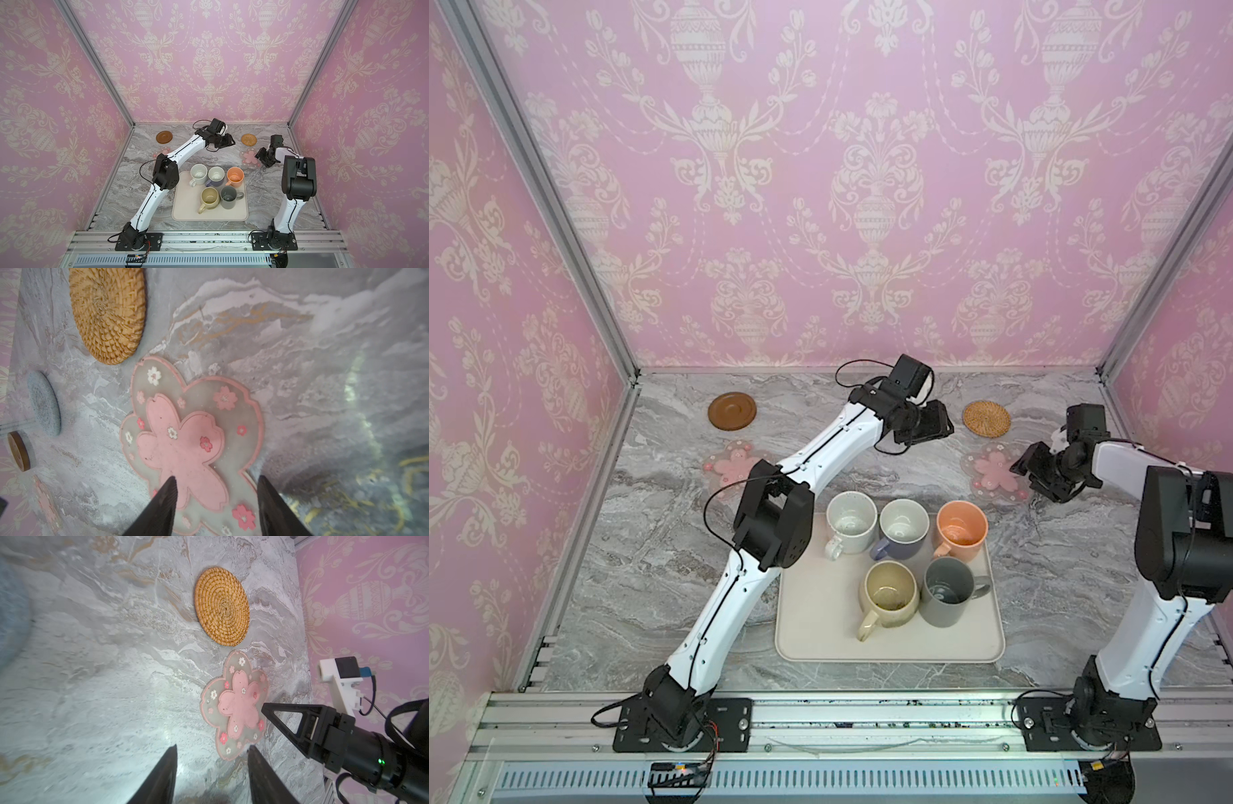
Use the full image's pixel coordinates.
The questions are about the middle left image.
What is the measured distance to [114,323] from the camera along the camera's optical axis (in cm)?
12.6

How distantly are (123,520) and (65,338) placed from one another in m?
0.233

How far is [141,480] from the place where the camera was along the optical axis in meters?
0.163

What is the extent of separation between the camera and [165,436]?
129 millimetres

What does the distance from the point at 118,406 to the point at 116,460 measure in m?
0.069

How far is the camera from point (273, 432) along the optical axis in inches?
3.42

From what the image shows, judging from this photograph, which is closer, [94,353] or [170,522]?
[170,522]

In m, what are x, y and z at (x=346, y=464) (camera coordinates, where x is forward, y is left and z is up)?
(0.074, -0.064, -0.030)

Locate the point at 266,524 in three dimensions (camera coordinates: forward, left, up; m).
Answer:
(0.079, -0.027, -0.062)

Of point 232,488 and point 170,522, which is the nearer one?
point 170,522

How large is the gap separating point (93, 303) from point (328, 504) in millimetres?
226

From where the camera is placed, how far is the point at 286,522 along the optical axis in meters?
0.060

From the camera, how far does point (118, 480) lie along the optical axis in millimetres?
189

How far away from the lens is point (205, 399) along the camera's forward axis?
103mm

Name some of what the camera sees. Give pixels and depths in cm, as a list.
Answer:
- worktop (301, 384): 7.6 cm
- pink flower mat (185, 444): 11.9 cm

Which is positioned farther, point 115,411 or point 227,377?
point 115,411

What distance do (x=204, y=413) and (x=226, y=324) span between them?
5.5 centimetres

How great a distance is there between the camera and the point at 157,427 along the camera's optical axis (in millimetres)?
132
